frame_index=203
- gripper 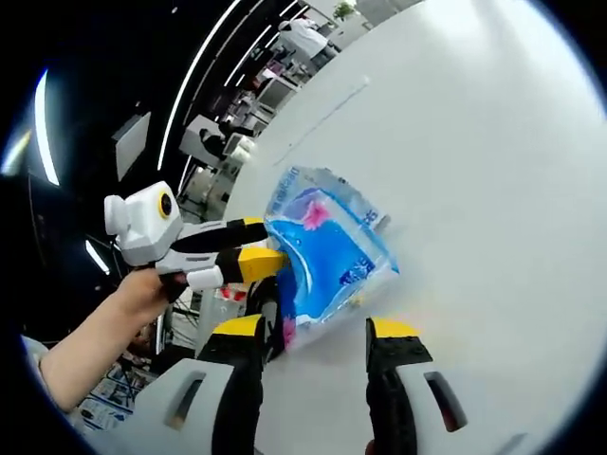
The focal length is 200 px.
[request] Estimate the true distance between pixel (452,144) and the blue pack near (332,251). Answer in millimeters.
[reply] Roughly 139 millimeters.
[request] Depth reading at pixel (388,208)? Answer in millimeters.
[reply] Roughly 163 millimeters.
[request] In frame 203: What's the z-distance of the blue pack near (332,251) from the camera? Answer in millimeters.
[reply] Roughly 148 millimeters.
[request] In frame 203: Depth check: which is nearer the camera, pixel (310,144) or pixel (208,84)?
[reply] Pixel (310,144).
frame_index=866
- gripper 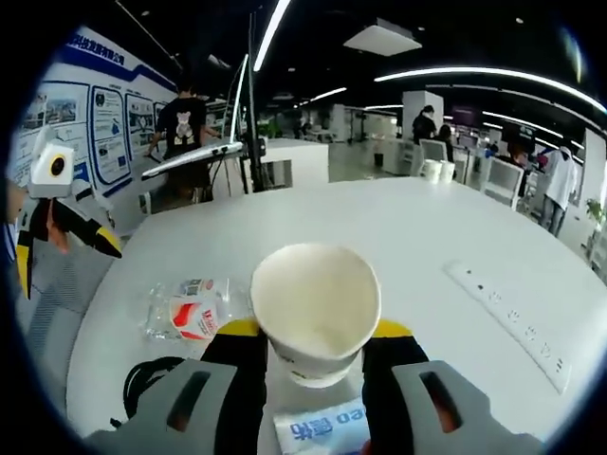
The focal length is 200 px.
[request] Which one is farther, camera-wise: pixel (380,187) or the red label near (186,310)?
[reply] Pixel (380,187).
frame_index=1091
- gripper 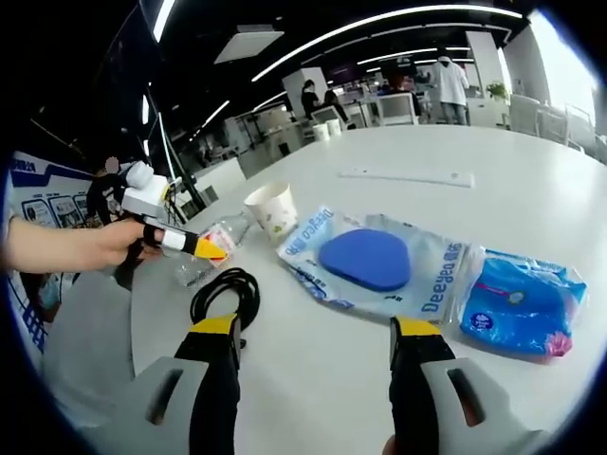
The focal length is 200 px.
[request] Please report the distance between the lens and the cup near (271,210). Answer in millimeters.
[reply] Roughly 252 millimeters.
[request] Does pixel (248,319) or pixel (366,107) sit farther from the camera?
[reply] Pixel (366,107).
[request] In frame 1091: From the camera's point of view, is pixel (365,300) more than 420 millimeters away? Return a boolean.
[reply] False
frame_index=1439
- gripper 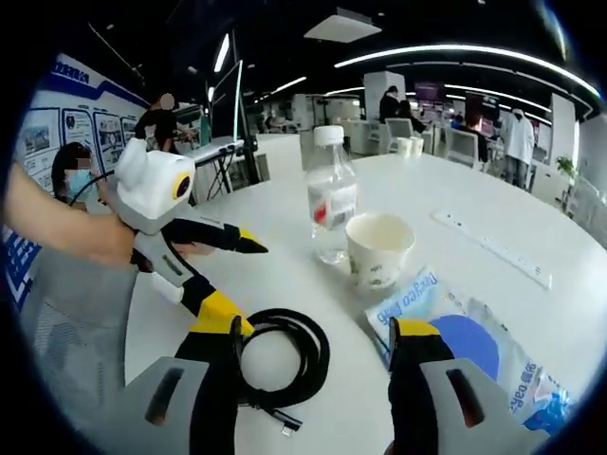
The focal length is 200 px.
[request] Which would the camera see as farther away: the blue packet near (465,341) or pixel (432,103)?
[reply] Pixel (432,103).
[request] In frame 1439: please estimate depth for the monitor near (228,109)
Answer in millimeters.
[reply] Roughly 475 millimeters.
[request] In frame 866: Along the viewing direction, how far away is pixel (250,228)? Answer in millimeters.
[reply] Roughly 362 millimeters.
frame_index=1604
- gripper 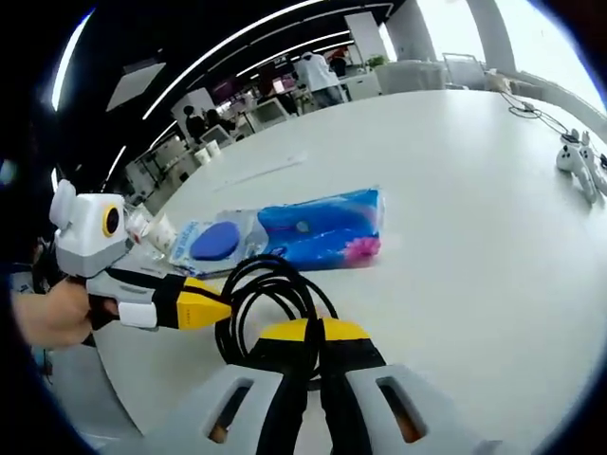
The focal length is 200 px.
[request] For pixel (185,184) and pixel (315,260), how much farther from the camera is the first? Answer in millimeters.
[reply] Roughly 609 millimeters.
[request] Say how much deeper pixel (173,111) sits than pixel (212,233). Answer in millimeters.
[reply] Roughly 3227 millimeters.
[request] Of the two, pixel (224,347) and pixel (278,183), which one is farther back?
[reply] Pixel (278,183).
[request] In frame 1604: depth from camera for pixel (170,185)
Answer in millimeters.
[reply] Roughly 3748 millimeters.
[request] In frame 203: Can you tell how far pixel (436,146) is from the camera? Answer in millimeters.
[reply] Roughly 142 millimeters.
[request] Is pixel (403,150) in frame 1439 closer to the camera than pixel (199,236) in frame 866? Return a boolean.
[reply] False
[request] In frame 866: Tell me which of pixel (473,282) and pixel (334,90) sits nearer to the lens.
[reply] Pixel (473,282).
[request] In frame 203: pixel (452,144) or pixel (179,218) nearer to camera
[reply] Pixel (452,144).
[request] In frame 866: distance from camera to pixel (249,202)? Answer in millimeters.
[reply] Roughly 485 millimeters.
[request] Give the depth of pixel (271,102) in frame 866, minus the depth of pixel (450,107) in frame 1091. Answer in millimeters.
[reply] 2567 millimeters.
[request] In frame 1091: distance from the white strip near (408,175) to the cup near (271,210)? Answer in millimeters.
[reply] Roughly 271 millimeters.
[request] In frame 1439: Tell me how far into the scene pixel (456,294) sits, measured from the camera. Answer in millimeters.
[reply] Roughly 176 millimeters.
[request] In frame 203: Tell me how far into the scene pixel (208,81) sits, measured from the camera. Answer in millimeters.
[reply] Roughly 3521 millimeters.
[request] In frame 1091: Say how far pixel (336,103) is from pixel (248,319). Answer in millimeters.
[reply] Roughly 2974 millimeters.
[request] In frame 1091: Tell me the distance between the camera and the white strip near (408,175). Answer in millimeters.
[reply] Roughly 351 millimeters.
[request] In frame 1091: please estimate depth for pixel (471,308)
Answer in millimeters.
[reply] Roughly 114 millimeters.
